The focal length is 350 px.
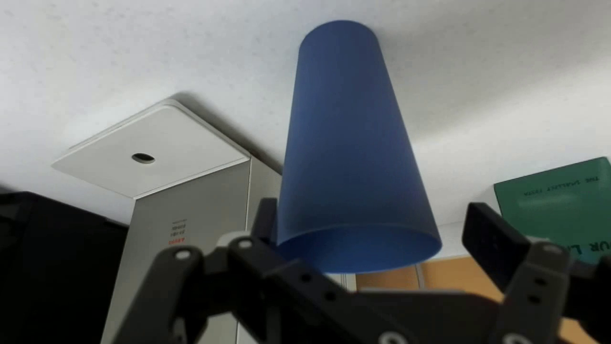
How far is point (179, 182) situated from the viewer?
1.266 feet

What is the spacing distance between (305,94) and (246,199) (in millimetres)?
151

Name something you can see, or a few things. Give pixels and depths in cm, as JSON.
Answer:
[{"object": "cup", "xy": [351, 129], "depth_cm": 17.3}]

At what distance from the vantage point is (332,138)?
0.171 meters

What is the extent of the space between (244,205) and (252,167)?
4.0 centimetres

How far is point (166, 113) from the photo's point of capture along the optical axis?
0.930ft

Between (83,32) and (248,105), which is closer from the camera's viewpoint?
(83,32)

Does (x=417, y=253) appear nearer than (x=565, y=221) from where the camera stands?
Yes

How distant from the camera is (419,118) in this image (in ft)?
1.065

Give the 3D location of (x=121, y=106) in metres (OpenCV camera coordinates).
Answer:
(-0.162, -0.058, 0.306)

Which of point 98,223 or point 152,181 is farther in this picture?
point 98,223

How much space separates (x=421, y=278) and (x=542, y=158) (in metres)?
0.250

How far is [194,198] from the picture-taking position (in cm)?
36.5

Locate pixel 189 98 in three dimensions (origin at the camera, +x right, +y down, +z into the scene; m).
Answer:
(-0.100, -0.064, 0.297)

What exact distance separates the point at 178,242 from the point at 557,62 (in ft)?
1.194

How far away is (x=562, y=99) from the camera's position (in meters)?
0.302

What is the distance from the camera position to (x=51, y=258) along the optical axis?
454 mm

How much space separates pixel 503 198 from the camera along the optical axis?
16.81 inches
